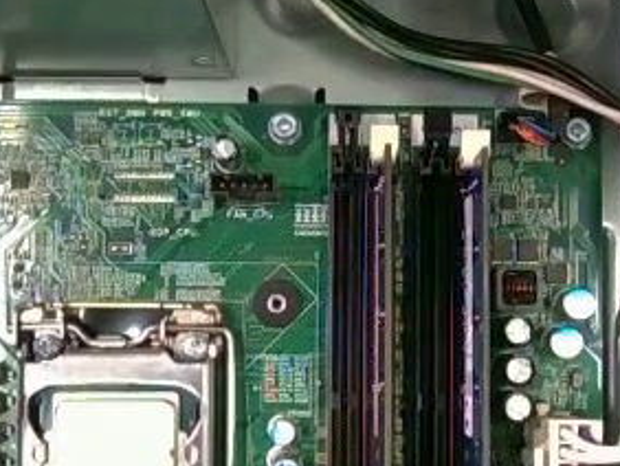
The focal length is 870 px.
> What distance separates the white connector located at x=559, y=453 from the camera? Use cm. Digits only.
18.4
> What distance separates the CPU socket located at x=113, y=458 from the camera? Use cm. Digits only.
20.4
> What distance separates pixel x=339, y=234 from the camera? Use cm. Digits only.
21.3
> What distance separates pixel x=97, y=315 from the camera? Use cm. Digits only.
21.4
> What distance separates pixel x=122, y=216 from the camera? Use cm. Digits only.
21.8
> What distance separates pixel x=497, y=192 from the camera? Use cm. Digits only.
21.7
